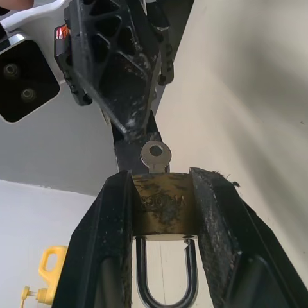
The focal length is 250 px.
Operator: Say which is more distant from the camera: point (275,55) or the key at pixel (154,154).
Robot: That would be point (275,55).
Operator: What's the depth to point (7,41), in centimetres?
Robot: Point (7,41) sits about 12.7 cm away.
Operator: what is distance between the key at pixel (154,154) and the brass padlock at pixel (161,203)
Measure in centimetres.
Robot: About 2.2 cm, straight-line.
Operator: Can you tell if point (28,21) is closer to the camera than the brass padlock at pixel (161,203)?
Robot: no
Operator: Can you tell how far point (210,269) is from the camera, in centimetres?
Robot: The camera is 7.6 cm from point (210,269).
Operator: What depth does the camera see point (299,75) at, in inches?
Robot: About 7.7 in.
